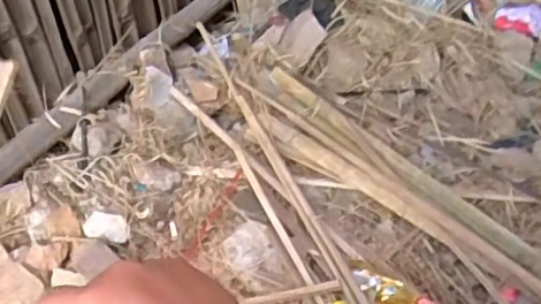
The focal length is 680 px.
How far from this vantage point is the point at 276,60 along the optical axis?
116.0 centimetres

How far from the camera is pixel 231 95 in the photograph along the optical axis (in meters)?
1.118

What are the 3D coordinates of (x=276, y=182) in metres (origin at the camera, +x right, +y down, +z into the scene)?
(0.009, 0.044, 0.993)

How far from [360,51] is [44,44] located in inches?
21.52

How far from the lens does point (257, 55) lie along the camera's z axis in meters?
1.184

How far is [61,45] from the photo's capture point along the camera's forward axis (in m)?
1.017

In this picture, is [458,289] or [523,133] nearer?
[458,289]

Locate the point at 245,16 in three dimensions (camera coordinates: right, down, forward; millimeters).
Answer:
(-47, -256, 1277)

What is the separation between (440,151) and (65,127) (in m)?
0.568

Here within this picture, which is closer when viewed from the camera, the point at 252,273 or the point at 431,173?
the point at 252,273

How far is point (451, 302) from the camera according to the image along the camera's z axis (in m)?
0.913

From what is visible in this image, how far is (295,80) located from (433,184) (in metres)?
0.290

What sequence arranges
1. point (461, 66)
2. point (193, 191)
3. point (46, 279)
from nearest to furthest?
point (46, 279) < point (193, 191) < point (461, 66)

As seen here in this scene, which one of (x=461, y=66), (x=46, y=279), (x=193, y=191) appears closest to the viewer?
(x=46, y=279)

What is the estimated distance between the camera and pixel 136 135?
105.4 cm

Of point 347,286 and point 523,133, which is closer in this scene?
point 347,286

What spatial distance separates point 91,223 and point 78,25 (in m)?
0.320

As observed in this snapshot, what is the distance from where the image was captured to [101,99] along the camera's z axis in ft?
3.473

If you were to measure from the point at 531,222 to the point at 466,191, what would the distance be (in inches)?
3.72

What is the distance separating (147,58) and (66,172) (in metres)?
0.245

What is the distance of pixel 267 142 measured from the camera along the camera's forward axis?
1.031 m

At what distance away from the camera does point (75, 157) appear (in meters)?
0.998

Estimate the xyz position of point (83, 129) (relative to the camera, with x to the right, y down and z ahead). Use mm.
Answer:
(-284, -34, 1011)
